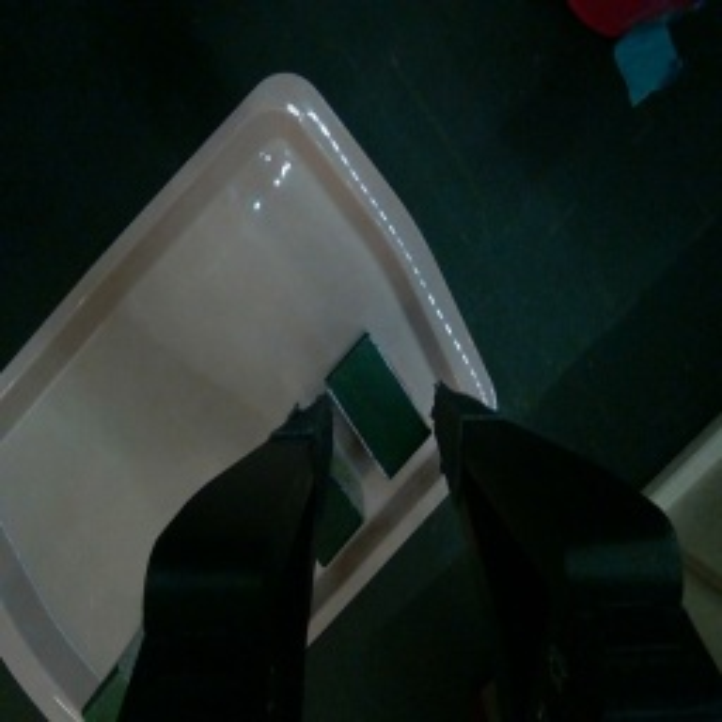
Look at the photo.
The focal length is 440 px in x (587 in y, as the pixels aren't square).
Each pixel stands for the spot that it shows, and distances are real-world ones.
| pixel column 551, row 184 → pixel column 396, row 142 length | 2.7 inches. |
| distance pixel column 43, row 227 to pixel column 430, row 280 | 6.7 inches. |
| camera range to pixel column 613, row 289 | 7.6 inches. |
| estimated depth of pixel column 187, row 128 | 7.6 inches. |
